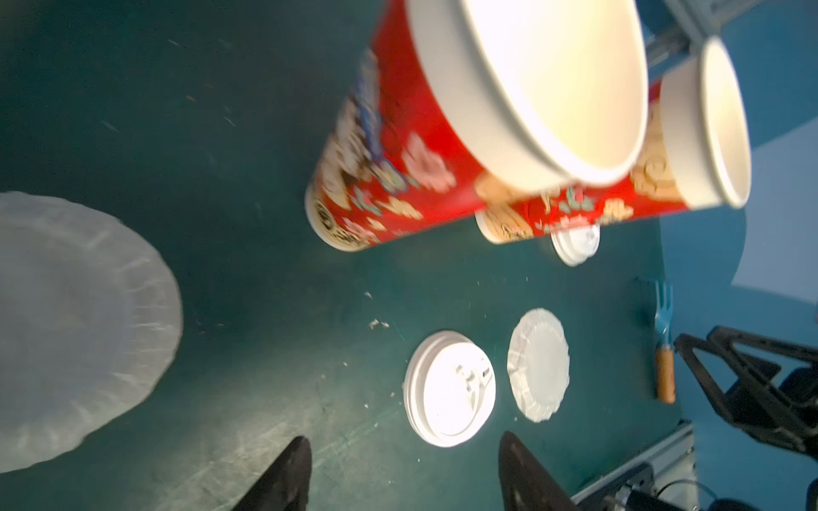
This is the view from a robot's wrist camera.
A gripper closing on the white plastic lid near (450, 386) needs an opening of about 87 mm.
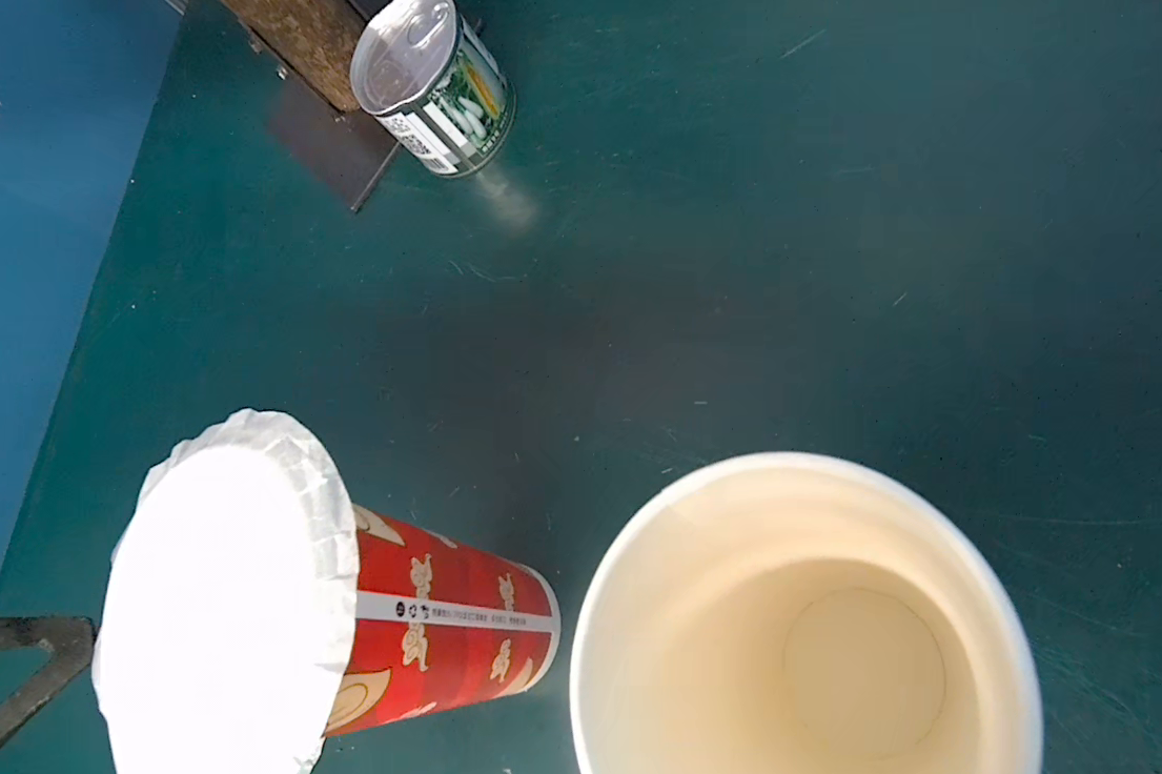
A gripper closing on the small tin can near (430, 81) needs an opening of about 68 mm.
